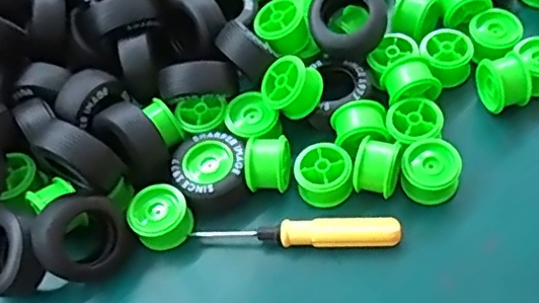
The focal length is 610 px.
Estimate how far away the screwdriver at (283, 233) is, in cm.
35.0
